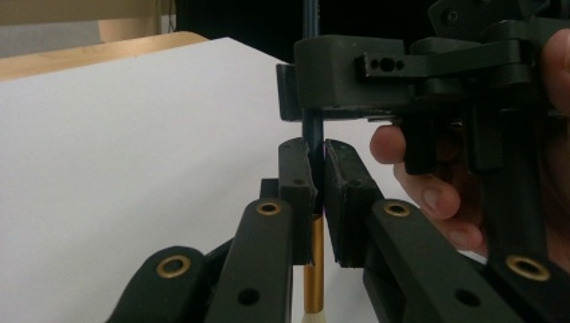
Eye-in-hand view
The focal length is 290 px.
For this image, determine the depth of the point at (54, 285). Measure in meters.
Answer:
0.162 m
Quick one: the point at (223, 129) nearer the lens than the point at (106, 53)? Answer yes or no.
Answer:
yes
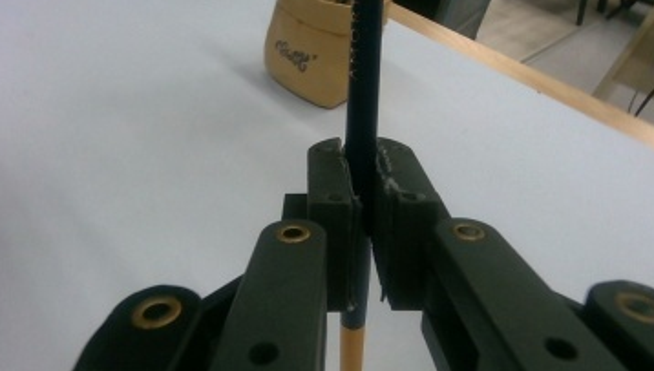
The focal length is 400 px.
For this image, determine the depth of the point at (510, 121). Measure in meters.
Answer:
0.323 m
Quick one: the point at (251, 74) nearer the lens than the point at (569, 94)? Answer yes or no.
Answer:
yes
